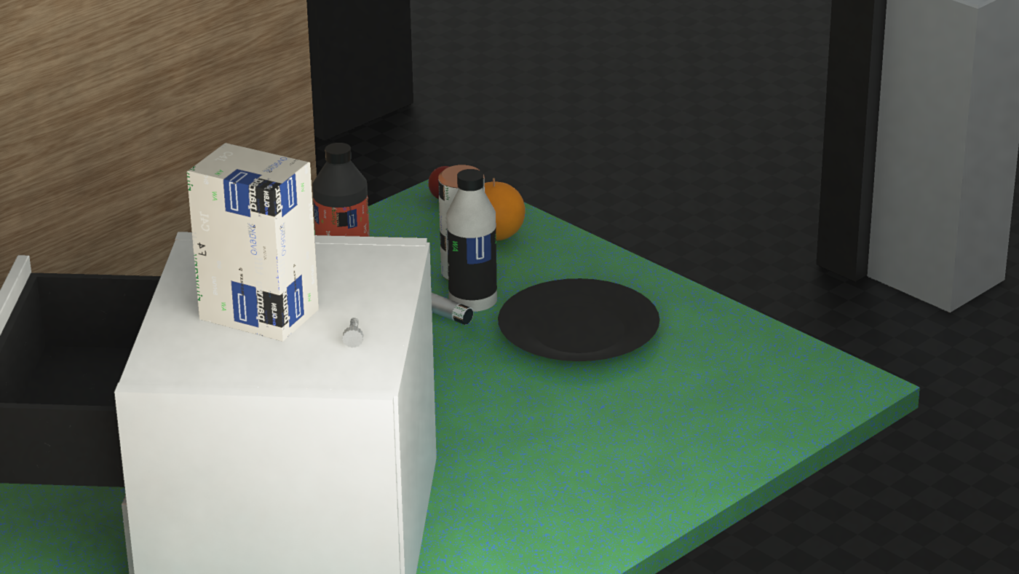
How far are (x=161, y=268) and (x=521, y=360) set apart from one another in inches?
27.65

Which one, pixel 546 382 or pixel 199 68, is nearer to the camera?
pixel 546 382

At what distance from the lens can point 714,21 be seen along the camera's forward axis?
5376 mm

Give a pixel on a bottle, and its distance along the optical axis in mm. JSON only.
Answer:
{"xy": [340, 196], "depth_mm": 2837}

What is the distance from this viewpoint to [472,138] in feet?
16.054

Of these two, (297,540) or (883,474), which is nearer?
(297,540)

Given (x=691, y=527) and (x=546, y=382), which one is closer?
(x=691, y=527)

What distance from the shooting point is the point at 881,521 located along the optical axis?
374.3cm

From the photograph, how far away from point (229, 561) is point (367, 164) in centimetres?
256.7

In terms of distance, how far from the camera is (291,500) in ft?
7.339

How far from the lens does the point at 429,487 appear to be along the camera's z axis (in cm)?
249.2

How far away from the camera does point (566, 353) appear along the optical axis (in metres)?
2.716

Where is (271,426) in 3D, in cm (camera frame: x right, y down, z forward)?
(-21.5, 12.5, 219.7)

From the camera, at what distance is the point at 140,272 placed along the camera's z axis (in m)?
3.203

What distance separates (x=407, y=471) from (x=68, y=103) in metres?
0.950

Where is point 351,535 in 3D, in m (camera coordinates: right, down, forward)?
(-0.146, 0.229, 2.252)

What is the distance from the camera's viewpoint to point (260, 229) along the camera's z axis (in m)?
2.212

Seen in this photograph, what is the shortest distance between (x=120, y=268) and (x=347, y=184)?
0.472 meters
